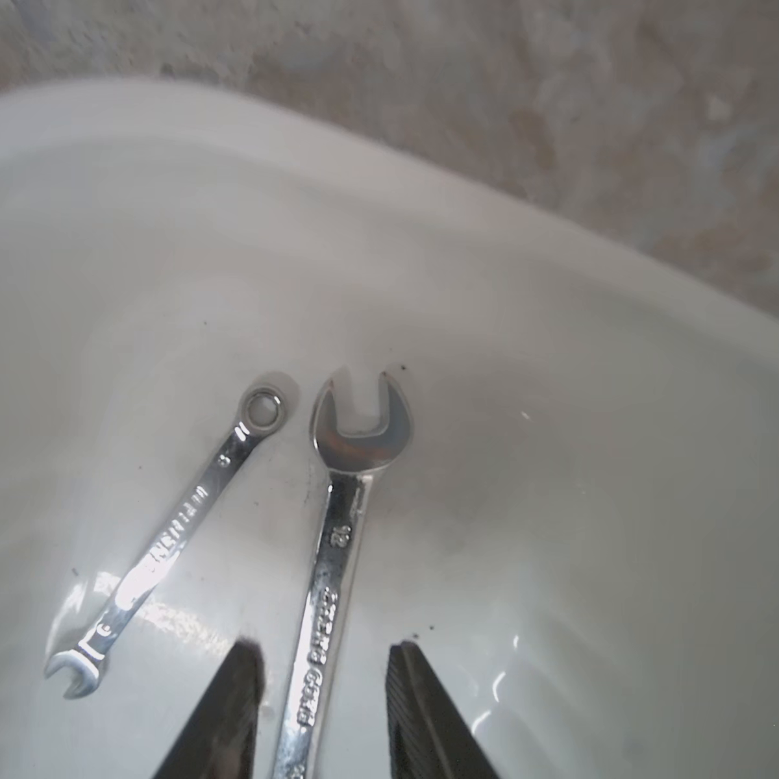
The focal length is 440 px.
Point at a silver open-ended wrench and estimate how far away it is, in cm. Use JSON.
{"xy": [84, 658], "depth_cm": 12.0}
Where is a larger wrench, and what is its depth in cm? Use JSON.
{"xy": [356, 458], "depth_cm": 12.0}
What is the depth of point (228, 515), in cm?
12.0
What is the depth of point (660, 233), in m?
0.120
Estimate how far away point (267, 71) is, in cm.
10.7
